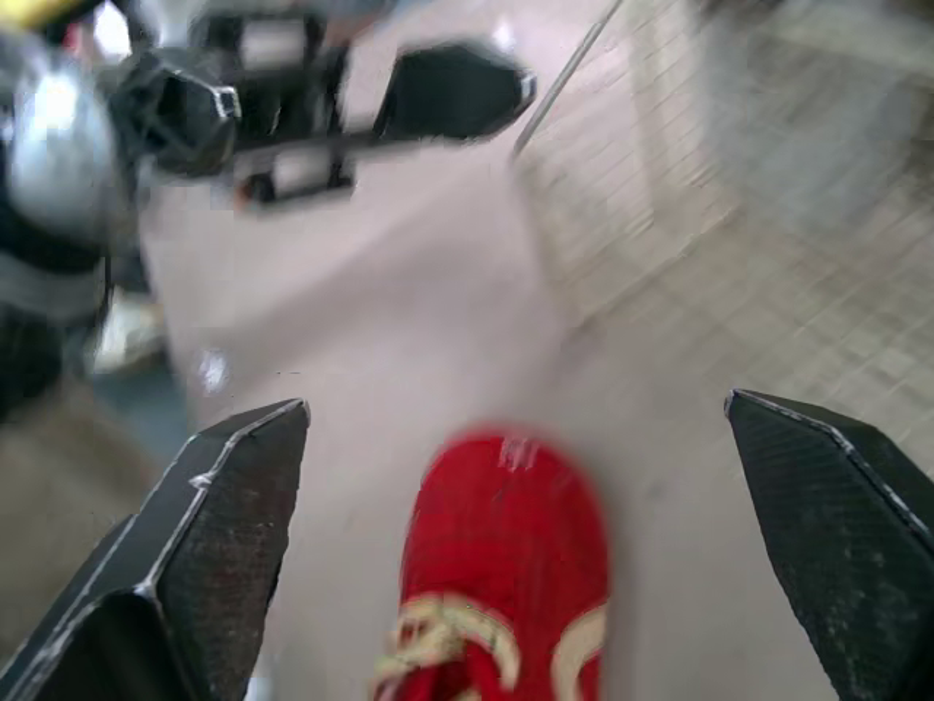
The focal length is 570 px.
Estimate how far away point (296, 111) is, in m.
0.195
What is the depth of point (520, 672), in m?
0.170
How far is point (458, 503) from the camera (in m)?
0.221
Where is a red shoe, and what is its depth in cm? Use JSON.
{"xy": [504, 562], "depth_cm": 19.8}
